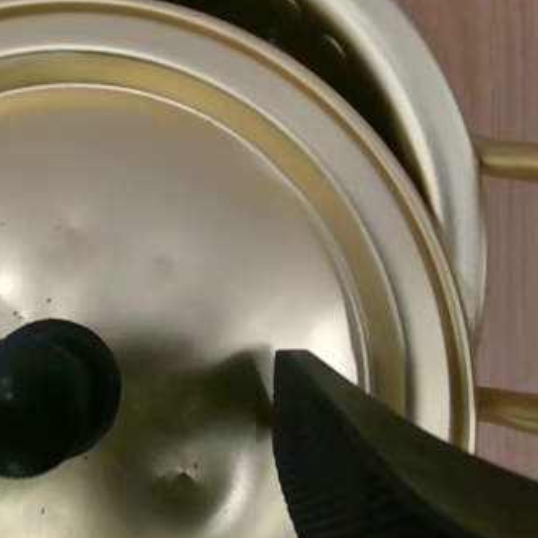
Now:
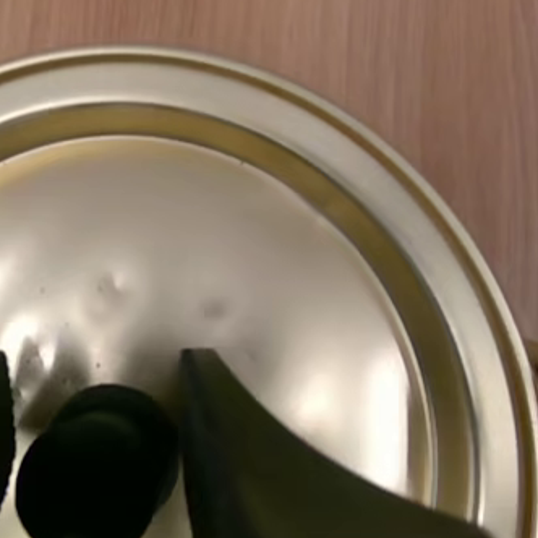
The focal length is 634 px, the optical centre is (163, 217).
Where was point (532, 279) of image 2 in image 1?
[516, 90]
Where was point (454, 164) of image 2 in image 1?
out of view
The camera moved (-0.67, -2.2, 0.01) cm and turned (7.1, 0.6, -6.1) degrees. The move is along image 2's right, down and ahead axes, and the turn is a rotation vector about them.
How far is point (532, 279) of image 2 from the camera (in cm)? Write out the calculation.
Match in image 1: (516, 90)
Lens distortion: small
Corrected for the turn = (516, 90) rotated by (-7.1, -0.6, 6.1) degrees = (510, 207)
Disparity in y = 207 - 279 = -72 px
Pixels from centre = 207 - 217 = -10 px
Depth = (focal length * move down - pixels from centre * move ahead) / disparity = (634 * (-2.2) - (-10) * 0.01) / (-72) = (-1394.8 - (-0.1)) / (-72) = -1394.7 / (-72) = 19.4 cm
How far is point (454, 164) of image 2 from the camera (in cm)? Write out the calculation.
Match in image 1: out of view, so can't triangulate
Estimated depth ≈ 19.7 cm
